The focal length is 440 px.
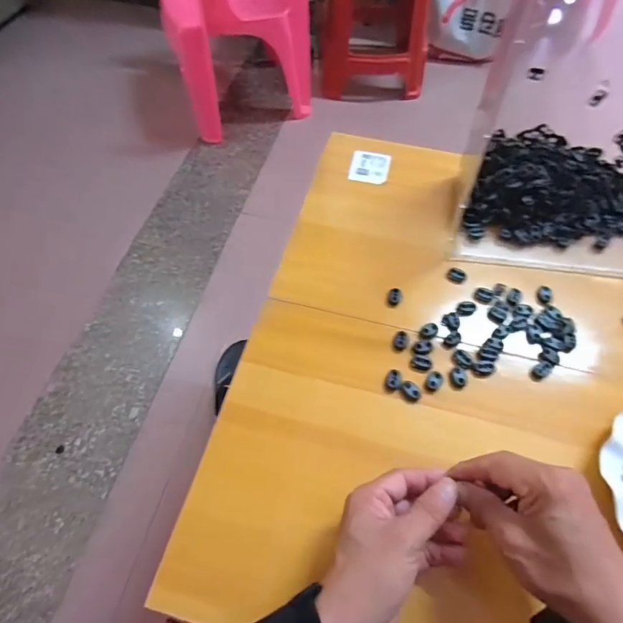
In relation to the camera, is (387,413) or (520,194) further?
(520,194)

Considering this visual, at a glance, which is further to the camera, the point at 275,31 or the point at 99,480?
the point at 275,31

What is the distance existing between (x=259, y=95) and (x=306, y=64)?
256 mm

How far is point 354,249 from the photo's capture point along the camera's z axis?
51.2 cm

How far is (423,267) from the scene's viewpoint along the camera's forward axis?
502 mm

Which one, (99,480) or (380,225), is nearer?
(380,225)

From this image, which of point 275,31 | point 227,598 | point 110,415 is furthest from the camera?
point 275,31

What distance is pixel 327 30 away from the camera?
1.505 m

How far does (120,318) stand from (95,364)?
13.3 centimetres

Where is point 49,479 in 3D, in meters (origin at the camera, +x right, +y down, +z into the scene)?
(-0.508, 0.325, 0.847)

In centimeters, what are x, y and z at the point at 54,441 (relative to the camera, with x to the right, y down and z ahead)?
(-52.5, 26.4, 89.0)

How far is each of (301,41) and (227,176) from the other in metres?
0.458

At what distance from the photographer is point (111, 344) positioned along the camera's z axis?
3.261 feet

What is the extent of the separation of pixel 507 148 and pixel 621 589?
1.467 ft

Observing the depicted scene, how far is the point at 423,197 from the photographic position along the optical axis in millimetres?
537

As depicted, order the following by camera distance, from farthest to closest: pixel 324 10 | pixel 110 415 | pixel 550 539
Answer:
pixel 324 10, pixel 110 415, pixel 550 539

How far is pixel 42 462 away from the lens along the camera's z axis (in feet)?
2.842

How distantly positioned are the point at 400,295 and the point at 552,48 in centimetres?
31.0

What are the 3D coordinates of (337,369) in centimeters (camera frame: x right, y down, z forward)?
(2.7, 5.9, 44.8)

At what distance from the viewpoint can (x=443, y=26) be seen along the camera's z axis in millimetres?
1547

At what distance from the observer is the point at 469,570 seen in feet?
1.297

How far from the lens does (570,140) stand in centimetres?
53.7

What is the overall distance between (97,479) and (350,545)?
0.728m
